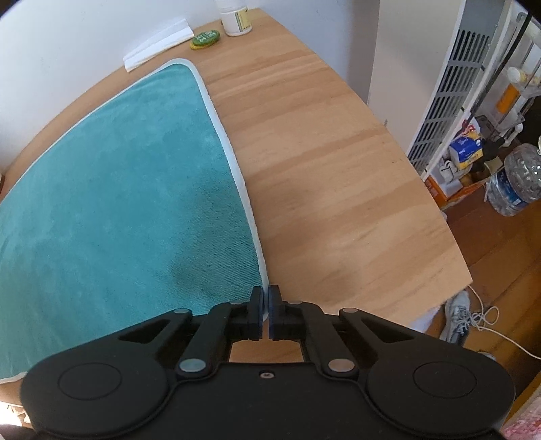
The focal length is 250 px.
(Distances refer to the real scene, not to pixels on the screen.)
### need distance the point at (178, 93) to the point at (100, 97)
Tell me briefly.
Looks like 17.0 cm.

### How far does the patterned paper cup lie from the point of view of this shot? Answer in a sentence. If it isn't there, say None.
None

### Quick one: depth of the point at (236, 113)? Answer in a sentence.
It's roughly 20.4 cm from the lens.

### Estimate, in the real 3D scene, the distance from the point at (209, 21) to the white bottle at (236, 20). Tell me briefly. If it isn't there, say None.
~9.5 cm

